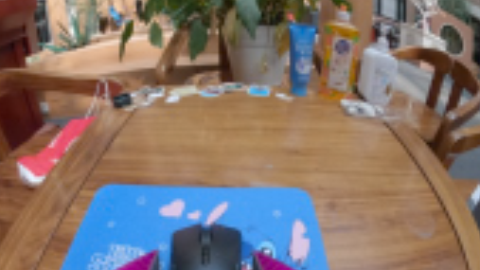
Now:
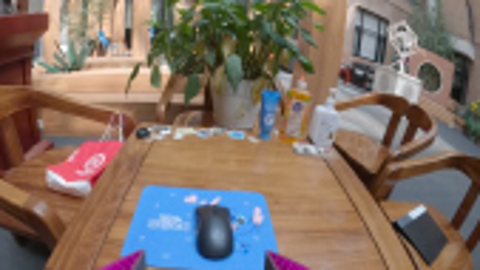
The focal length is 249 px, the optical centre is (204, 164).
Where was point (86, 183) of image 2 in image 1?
hidden
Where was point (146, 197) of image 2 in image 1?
[98, 208]
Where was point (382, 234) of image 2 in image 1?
[473, 248]
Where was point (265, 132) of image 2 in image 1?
[299, 85]
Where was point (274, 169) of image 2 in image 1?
[320, 140]
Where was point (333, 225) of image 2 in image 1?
[421, 245]
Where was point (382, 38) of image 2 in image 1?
out of view
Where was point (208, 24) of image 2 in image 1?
out of view
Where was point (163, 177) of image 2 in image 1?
[135, 167]
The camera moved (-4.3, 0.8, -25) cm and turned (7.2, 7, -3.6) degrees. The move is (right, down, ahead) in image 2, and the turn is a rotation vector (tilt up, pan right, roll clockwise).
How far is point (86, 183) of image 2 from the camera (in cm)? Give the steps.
Match in image 1: hidden, so can't triangulate
Depth ≈ 70.3 cm
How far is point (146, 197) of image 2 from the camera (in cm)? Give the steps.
Match in image 1: (98, 208)
Lens distortion: too large to triangulate
Depth ≈ 49.9 cm
